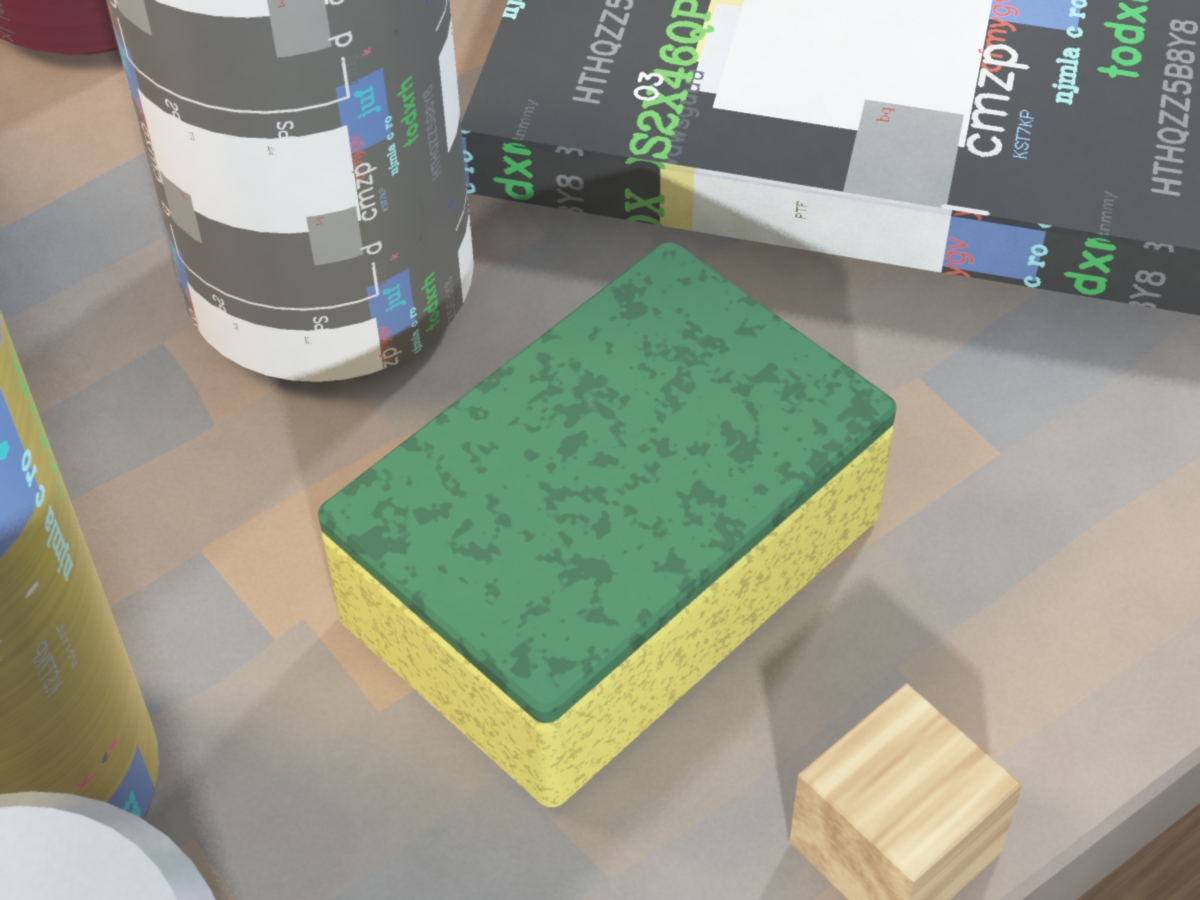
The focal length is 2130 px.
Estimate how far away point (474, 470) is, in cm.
39.9
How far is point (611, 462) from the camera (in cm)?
39.9
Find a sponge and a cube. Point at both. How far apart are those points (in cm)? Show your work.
Sponge: pixel (607, 517), depth ≈ 39.2 cm
Cube: pixel (903, 806), depth ≈ 36.8 cm
Offset across the image ≈ 7.1 cm
Depth offset = 39.2 - 36.8 = 2.4 cm
Straight-line distance = √(offset across the image² + depth offset²) = √(7.1² + 2.4²) = 7.5 cm
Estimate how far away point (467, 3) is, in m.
0.53
